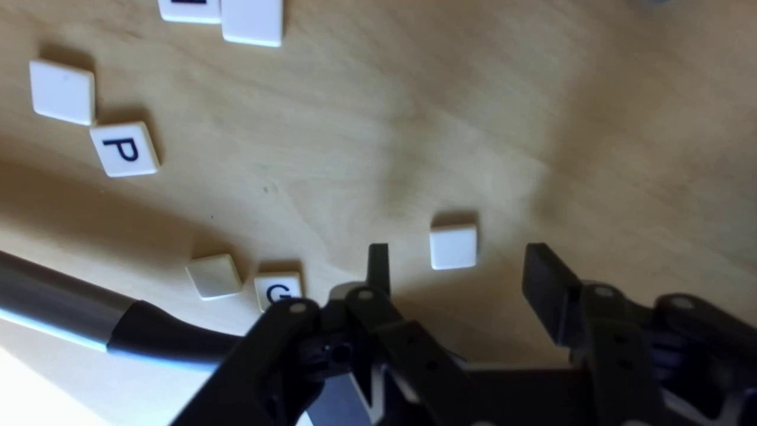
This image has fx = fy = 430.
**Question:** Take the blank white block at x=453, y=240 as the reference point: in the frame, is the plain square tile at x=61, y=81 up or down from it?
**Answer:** up

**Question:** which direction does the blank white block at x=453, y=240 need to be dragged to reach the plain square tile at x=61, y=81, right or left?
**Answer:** left

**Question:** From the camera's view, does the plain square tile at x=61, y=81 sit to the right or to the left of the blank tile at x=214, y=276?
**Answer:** left

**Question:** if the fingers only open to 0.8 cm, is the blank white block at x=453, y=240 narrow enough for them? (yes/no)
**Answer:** no

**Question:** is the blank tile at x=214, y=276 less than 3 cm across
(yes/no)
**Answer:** yes

